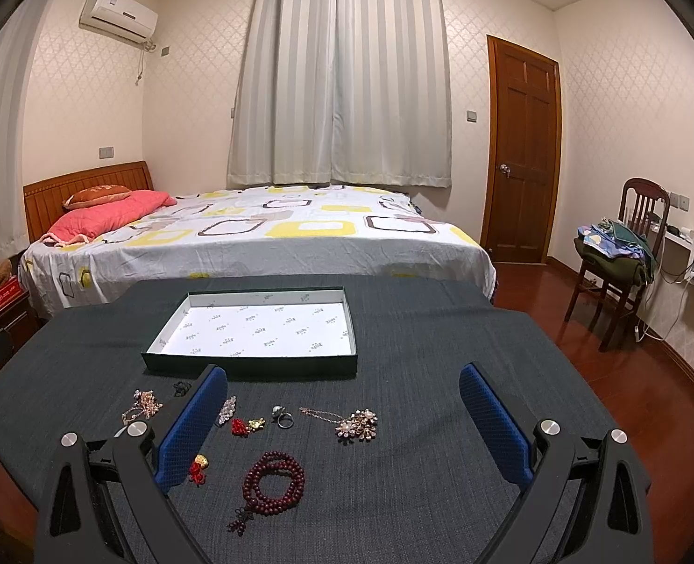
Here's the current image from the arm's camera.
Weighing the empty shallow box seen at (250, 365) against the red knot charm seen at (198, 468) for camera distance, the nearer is the red knot charm.
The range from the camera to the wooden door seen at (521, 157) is one thousand nine hundred twenty-eight millimetres.
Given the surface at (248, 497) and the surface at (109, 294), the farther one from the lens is the surface at (109, 294).
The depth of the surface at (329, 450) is two hundred sixty-eight millimetres.
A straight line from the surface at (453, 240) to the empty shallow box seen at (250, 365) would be six hundred forty-three millimetres long.
